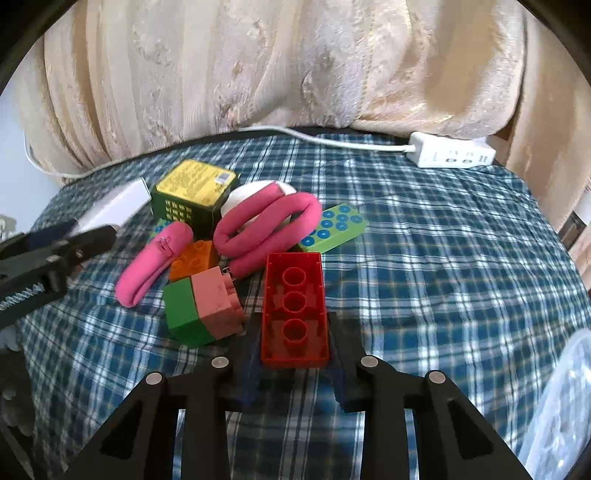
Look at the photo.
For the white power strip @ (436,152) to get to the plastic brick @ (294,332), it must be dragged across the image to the left.
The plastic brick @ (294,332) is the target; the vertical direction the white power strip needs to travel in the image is down.
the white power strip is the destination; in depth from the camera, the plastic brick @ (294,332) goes farther
